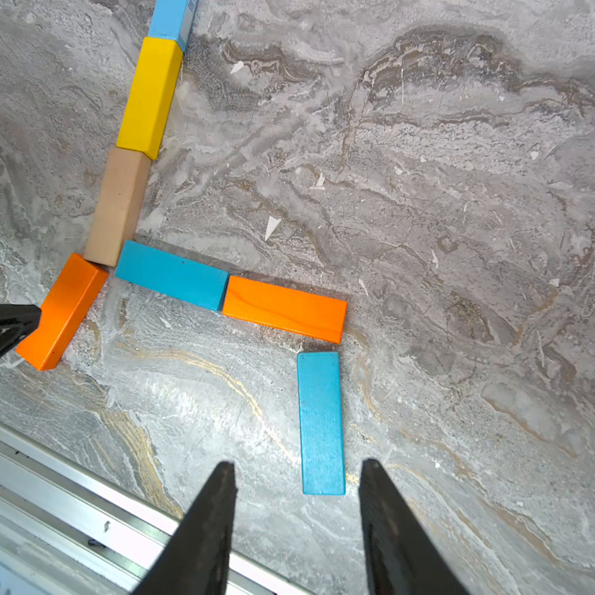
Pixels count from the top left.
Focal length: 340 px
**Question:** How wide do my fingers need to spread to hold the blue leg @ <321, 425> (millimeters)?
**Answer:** Roughly 30 millimeters.

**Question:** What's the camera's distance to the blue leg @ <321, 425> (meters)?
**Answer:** Roughly 0.238 meters.

